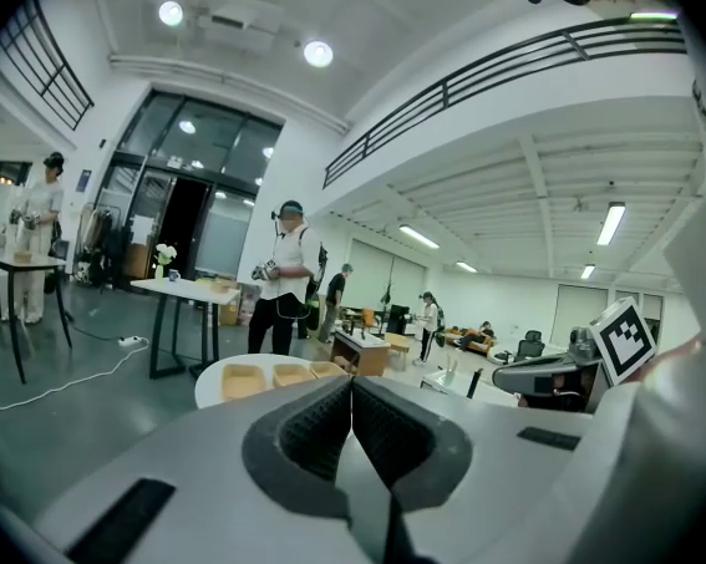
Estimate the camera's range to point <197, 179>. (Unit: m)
2.83 metres.

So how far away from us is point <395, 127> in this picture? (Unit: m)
2.24 metres.

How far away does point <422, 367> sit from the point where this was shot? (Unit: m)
3.35 metres.

